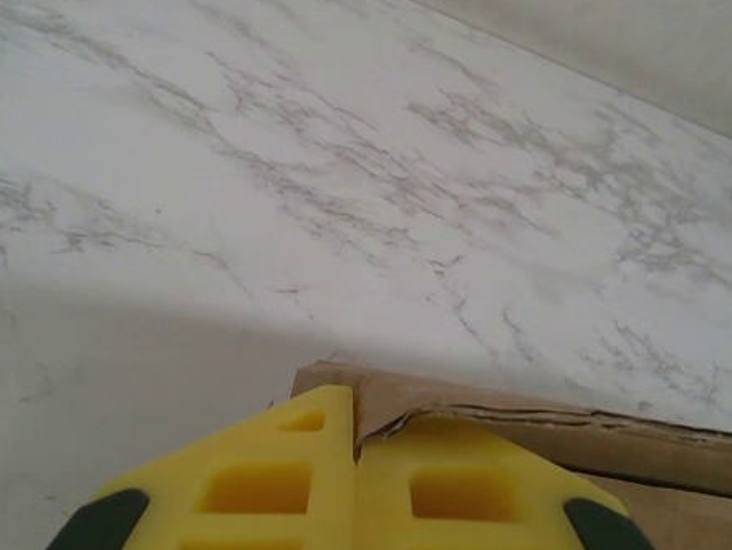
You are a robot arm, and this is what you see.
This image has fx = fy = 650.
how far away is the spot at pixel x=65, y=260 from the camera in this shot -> 11.0 inches
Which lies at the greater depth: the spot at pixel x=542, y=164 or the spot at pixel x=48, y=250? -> the spot at pixel x=542, y=164
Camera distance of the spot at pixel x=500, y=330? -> 15.4 inches
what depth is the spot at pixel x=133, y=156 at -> 13.0 inches
